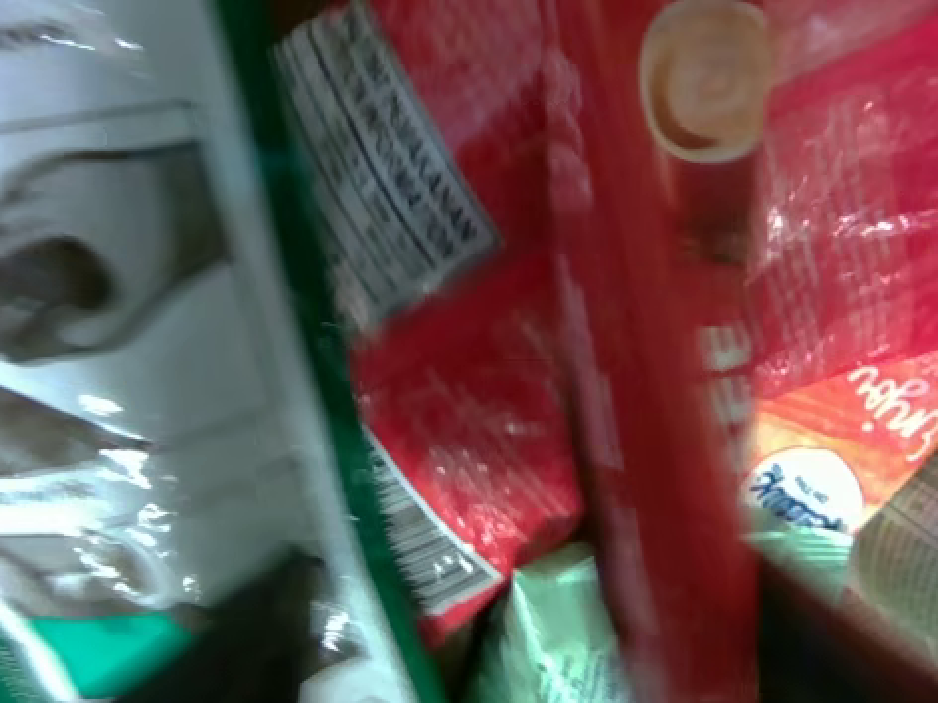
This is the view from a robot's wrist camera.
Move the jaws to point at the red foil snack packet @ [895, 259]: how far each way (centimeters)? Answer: 6.0 cm right / 4.4 cm up
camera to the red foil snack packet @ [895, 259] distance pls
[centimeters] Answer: Around 9.8 cm
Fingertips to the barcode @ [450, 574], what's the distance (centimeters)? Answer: Around 1.6 cm
